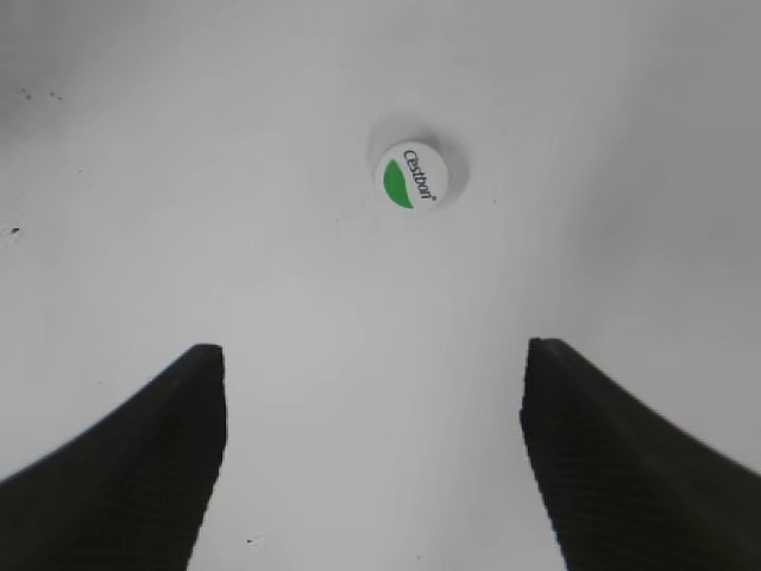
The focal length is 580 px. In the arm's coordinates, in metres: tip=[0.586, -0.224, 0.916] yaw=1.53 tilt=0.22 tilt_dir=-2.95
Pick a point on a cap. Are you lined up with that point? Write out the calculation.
Cap: at (413, 176)
Going straight down, the gripper lands at: (386, 260)
Error right in the image ≈ 0.011 m
Error up in the image ≈ 0.036 m
Image right, in the arm's axes = (cos(yaw), sin(yaw)) = (cos(1.53), sin(1.53)) = (0.041, 0.999)
Image up, in the arm's axes = (-sin(yaw), cos(yaw)) = (-0.999, 0.041)
Move = error right × image right + error up × image up = 0.011 × (0.041, 0.999) + 0.036 × (-0.999, 0.041) = (-0.036, 0.012) m
Goal = tip + move = (0.586, -0.224) + (-0.036, 0.012) = (0.550, -0.212) m
Distance to move = √((-0.036)² + 0.012²) = 0.038 m
Lined up (within 0.02 m)? 0.038 ≥ 0.02, so no
